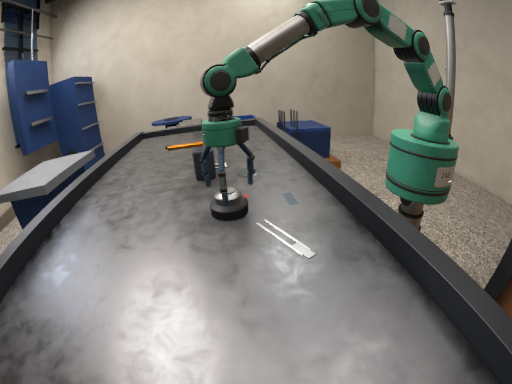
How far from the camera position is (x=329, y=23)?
52.5 centimetres

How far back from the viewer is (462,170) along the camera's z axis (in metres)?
2.985

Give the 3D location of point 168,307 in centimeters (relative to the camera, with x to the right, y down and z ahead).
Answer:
(-15.9, 21.0, 38.5)

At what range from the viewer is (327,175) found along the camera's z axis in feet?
2.533

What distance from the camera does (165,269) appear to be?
0.478 metres

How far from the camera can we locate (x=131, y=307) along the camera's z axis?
37.7cm

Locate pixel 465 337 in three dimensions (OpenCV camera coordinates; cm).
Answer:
(35.2, 24.5, 24.1)

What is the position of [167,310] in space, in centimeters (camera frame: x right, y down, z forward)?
(-15.9, 21.3, 37.8)

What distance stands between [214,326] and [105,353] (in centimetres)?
19.8

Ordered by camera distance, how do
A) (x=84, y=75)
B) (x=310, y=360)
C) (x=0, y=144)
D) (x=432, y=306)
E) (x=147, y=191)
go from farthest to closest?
1. (x=84, y=75)
2. (x=0, y=144)
3. (x=147, y=191)
4. (x=432, y=306)
5. (x=310, y=360)

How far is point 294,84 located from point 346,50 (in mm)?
1537

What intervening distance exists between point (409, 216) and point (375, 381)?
97.9cm

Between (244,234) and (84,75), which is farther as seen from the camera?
(84,75)

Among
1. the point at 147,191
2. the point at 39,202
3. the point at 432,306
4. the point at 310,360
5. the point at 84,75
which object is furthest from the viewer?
the point at 84,75

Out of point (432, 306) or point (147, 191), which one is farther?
point (147, 191)

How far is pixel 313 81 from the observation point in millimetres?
4711

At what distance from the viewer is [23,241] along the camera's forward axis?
0.453 metres

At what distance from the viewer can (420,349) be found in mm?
259

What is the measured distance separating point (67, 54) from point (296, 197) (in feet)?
18.650

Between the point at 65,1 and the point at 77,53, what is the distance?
141.3cm

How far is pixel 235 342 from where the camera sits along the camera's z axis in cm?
32.2

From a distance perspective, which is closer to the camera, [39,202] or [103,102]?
[39,202]

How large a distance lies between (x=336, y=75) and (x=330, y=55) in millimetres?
475
